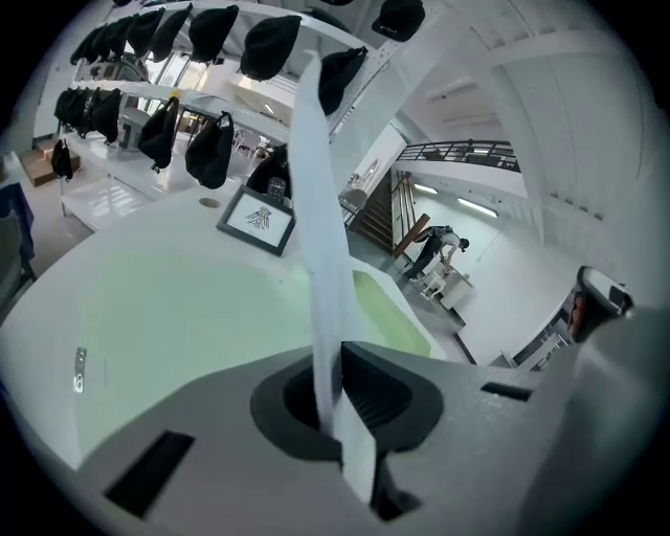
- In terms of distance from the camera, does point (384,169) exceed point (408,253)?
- no
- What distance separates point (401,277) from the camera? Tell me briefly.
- Close to 264 cm.
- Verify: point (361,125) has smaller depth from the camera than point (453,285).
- yes
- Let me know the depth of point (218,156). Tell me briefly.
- About 36 cm from the camera.
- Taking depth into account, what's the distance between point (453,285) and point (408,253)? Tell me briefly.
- Straight line: 175 cm.
